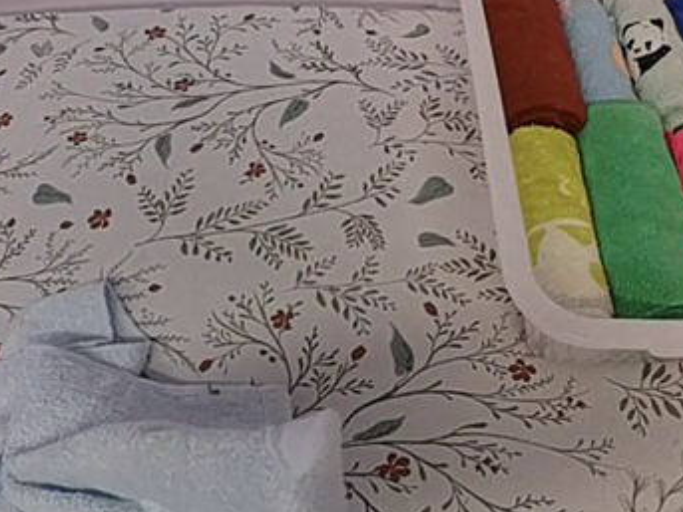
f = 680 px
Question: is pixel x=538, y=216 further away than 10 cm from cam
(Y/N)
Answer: Y

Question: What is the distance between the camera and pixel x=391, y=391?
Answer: 36.0 cm

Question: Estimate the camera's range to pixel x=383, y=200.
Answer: 43.2 cm

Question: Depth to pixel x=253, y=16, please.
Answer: 53.9 cm

